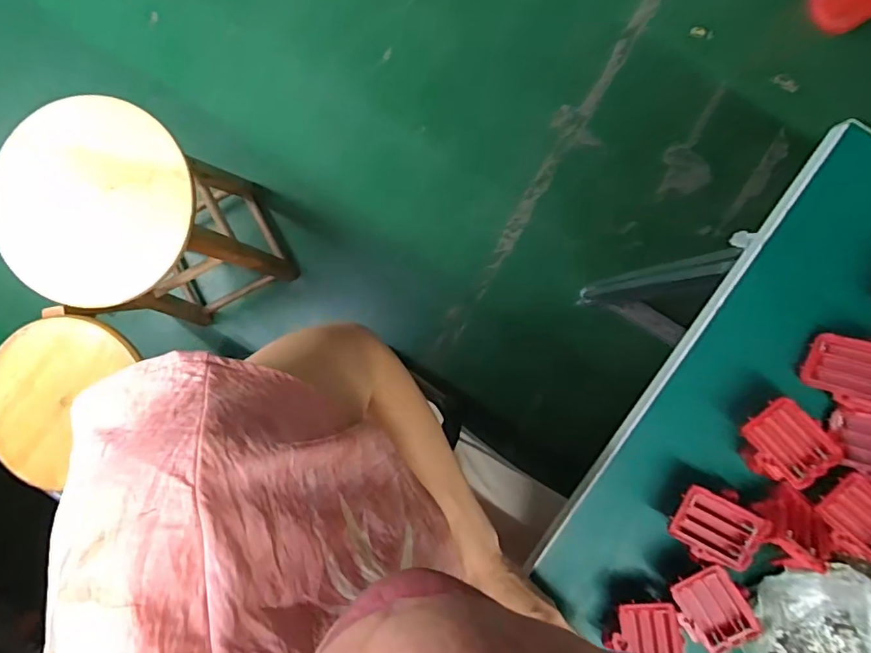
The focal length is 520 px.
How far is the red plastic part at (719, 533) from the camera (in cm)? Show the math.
Endpoints: (677, 509), (756, 552)
Real span ≈ 7.7 cm
Span in pixels = √((756 − 677)² + (552 − 509)²) = 90 px
Depth = focal length × real span ÷ span in pixels = 520 × 7.7 ÷ 90 = 44.5 cm
